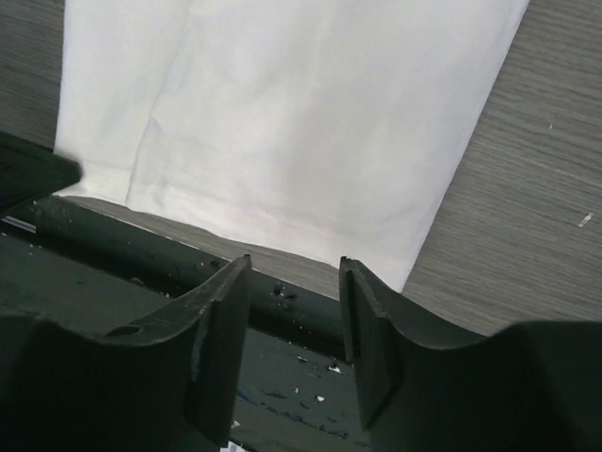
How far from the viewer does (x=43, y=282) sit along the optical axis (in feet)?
0.901

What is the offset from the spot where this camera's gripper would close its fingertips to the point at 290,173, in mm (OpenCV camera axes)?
(-4, -48, 62)

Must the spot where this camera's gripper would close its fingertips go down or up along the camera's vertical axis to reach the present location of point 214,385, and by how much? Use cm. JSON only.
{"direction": "down", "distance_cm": 2.5}

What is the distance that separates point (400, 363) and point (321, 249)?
0.502 feet

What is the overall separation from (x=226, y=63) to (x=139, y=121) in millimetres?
66

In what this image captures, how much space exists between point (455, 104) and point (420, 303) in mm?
115

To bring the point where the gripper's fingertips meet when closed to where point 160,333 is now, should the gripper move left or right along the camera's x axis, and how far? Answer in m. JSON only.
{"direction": "left", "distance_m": 0.025}

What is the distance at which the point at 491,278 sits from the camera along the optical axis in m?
0.211

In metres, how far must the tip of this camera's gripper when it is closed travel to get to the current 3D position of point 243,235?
0.085

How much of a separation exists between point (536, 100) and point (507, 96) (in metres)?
0.014

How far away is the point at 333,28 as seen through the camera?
184mm

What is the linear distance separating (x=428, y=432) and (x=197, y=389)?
4.9cm

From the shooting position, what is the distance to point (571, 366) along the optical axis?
0.105ft

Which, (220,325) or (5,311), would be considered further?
(5,311)

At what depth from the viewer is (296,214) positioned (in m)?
0.219

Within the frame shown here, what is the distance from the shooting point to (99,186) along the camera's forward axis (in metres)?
0.239

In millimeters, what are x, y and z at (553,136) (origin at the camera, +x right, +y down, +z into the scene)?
(125, -45, 182)

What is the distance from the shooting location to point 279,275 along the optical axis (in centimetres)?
23.5

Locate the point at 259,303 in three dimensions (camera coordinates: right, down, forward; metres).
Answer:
(-0.031, 0.055, 0.262)

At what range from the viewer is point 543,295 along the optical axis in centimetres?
20.8

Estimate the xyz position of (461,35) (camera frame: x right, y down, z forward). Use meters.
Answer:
(0.076, -0.091, 0.176)

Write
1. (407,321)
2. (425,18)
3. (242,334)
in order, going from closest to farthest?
(407,321) < (242,334) < (425,18)

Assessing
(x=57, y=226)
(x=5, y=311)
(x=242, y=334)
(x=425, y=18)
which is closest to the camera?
(x=242, y=334)

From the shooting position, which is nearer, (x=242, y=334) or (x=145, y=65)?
(x=242, y=334)

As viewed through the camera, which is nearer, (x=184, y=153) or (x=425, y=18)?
(x=425, y=18)

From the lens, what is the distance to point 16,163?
0.656 ft

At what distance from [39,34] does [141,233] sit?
0.430 feet
